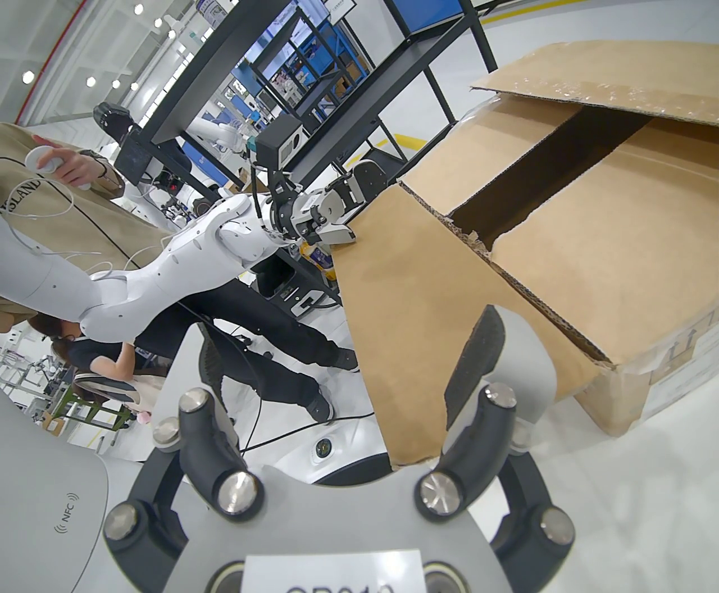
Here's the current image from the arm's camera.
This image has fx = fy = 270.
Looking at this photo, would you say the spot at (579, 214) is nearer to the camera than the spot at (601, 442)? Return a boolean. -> True
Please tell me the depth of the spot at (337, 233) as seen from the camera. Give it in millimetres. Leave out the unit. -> 316
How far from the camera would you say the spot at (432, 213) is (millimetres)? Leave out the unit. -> 262
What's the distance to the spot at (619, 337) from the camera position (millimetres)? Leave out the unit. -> 120
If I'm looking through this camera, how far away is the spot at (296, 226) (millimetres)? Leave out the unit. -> 369
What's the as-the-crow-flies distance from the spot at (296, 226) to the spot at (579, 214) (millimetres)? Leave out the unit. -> 303
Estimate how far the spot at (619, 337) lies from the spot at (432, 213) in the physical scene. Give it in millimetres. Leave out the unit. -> 179
